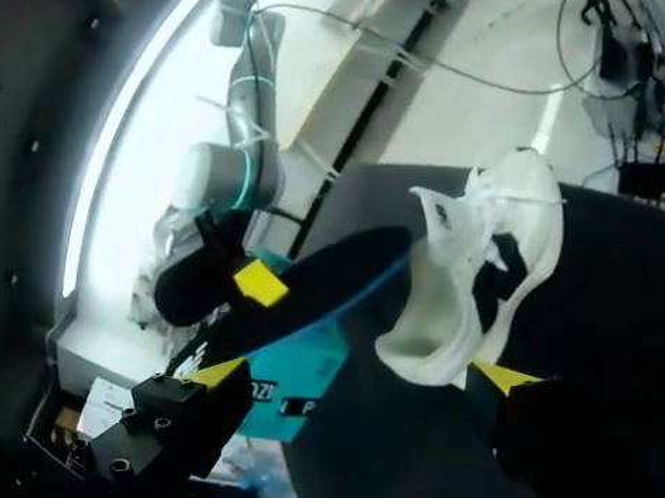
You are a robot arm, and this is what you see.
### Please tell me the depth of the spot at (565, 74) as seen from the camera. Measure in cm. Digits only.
103.8

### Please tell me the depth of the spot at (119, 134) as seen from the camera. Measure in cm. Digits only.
240.5

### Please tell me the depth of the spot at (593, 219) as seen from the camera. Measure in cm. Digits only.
22.0

